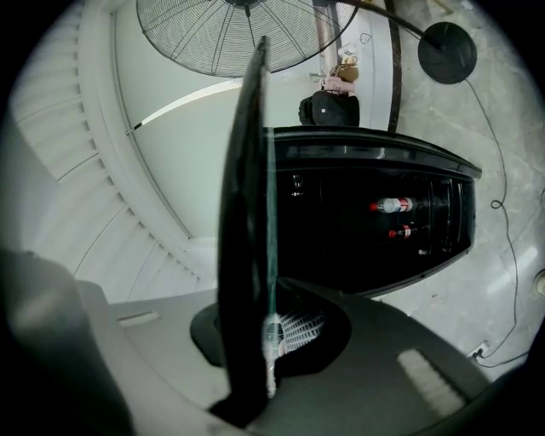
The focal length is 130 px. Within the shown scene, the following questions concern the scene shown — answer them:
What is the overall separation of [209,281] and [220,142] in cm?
264.9

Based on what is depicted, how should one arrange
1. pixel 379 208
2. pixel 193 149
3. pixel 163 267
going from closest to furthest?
pixel 379 208
pixel 193 149
pixel 163 267

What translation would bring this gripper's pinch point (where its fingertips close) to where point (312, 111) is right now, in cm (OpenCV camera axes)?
(28.5, -83.8, 70.2)

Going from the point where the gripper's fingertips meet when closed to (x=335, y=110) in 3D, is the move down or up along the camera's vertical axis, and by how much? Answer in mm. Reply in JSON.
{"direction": "up", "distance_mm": 764}

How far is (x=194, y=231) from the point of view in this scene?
1.775 metres

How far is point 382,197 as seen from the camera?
463mm

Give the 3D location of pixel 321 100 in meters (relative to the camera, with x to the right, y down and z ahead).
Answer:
(0.318, -0.797, 0.687)

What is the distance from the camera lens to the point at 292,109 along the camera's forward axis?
0.875 metres

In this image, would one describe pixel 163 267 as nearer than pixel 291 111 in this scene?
No

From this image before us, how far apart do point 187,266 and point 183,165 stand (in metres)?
1.836

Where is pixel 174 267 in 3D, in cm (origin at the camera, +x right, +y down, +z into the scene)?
(-170.3, 89.3, 173.6)

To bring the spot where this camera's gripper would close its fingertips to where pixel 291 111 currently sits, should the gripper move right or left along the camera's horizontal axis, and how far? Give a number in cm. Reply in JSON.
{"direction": "right", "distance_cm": 13.8}

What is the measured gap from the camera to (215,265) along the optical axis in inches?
81.36

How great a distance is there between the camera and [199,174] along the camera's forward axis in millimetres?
1193

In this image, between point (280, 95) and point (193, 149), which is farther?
point (193, 149)

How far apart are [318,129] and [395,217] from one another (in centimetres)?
50.5

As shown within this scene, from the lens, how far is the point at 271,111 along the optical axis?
87.8cm

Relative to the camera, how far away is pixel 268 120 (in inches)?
36.81

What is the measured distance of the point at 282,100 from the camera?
0.831 m

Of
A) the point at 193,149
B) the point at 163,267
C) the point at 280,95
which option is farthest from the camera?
the point at 163,267

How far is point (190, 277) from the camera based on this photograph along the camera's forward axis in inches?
82.27

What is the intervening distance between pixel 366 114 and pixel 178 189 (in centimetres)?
197.3

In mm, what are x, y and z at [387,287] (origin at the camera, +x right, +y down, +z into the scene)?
(311, 203, 262)

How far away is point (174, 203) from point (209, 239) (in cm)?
74.4

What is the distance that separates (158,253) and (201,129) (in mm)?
1811

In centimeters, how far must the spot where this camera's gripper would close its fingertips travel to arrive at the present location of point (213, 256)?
212.5

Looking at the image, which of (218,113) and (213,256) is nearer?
(218,113)
